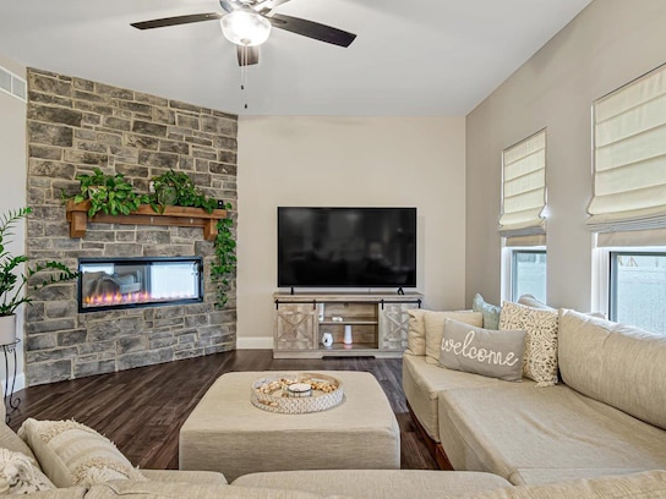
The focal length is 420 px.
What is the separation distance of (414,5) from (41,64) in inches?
123

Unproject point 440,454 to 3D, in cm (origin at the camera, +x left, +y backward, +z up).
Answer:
(-58, -228, -111)

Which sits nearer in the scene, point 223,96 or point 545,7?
point 545,7

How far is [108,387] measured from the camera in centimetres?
359

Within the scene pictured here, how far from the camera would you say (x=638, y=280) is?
7.97ft

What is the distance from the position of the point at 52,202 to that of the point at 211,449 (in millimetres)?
3137

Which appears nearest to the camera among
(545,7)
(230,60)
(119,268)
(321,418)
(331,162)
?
(321,418)

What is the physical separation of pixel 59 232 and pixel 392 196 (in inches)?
135

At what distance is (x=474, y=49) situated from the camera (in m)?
3.31

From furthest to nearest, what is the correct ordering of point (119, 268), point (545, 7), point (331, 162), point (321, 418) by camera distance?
point (331, 162)
point (119, 268)
point (545, 7)
point (321, 418)

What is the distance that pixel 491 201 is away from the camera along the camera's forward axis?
4280 millimetres

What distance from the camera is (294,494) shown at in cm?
70

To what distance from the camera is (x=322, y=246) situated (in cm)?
477

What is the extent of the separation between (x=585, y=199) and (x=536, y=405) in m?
1.42

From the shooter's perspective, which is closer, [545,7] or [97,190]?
[545,7]

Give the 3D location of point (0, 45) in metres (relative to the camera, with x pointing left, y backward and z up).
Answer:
(2.57, -3.26, 1.58)

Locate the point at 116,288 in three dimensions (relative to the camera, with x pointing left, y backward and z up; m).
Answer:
(2.12, -4.13, -0.38)

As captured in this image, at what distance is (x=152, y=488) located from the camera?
68 cm

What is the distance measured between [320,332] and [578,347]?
307 centimetres

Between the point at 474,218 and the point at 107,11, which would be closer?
the point at 107,11

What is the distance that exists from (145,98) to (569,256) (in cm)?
407

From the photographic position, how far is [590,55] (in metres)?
2.67

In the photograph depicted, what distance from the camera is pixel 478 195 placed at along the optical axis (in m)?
4.64
